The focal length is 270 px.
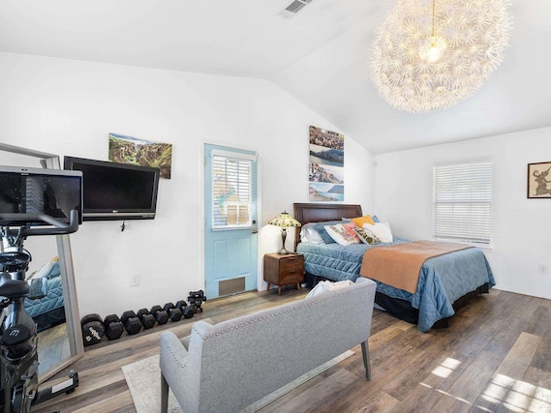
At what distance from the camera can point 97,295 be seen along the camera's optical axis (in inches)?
109

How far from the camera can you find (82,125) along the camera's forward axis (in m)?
2.69

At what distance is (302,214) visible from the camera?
14.3 feet

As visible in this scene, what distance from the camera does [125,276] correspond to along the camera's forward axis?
292 centimetres

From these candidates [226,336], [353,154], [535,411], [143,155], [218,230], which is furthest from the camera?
[353,154]

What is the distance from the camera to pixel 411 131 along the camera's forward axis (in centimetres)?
444

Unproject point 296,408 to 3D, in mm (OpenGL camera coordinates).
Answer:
(135, -1266, -1685)

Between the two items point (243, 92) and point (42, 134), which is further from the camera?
point (243, 92)

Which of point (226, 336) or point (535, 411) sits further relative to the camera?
point (535, 411)

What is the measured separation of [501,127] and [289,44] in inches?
129

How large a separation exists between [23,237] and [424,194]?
5361 mm

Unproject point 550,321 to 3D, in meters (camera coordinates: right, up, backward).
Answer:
(3.01, -1.26, -2.88)

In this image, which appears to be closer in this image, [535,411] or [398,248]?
[535,411]

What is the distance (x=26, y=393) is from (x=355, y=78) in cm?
407

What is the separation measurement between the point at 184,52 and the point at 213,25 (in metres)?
0.58

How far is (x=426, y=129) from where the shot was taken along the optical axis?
14.0 ft

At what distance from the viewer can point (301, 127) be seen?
450cm

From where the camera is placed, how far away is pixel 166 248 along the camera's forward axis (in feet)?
10.5

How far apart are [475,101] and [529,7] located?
1262 millimetres

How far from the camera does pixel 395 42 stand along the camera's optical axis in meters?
2.06

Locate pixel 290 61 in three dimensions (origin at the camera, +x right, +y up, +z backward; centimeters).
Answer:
(19, 185, -342)

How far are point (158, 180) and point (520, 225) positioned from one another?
16.1 ft

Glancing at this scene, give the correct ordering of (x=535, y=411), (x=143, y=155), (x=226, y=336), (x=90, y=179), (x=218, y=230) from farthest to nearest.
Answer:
(x=218, y=230) > (x=143, y=155) > (x=90, y=179) > (x=535, y=411) > (x=226, y=336)
